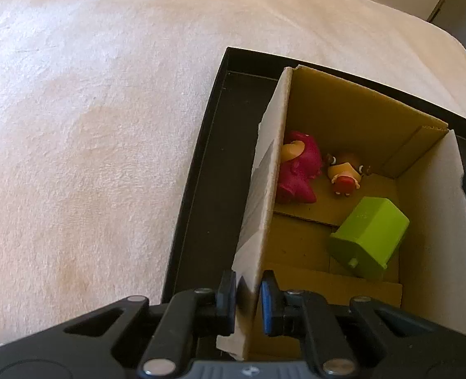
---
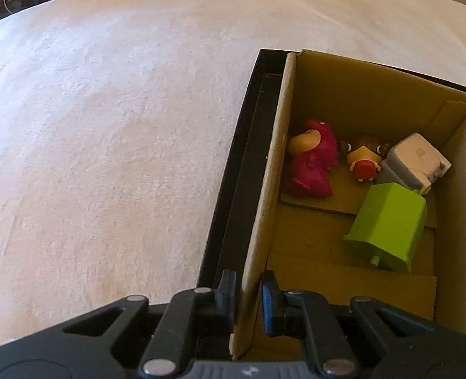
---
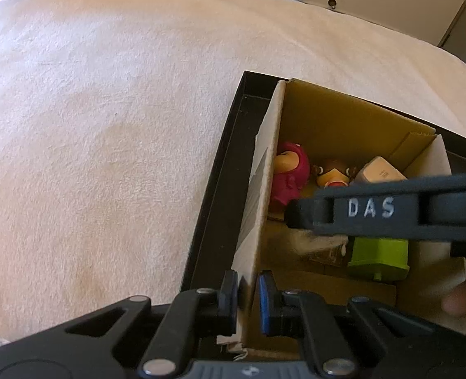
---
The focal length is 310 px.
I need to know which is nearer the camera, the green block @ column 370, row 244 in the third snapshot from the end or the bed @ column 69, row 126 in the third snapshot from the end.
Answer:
That would be the green block.
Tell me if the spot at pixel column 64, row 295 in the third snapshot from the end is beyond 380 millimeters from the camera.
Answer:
no
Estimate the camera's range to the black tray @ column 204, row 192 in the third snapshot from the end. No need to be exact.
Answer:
256 millimeters from the camera.
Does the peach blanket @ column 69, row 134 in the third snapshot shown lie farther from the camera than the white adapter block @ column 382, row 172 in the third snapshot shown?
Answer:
yes
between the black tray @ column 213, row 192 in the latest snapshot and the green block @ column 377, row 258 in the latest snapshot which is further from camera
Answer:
The black tray is the farther one.
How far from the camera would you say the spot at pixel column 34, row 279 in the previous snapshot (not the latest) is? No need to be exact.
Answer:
I'd say 239 millimeters.
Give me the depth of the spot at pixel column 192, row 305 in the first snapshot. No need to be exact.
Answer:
Approximately 93 millimeters.
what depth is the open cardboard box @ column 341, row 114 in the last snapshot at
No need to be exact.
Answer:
Around 239 millimeters.
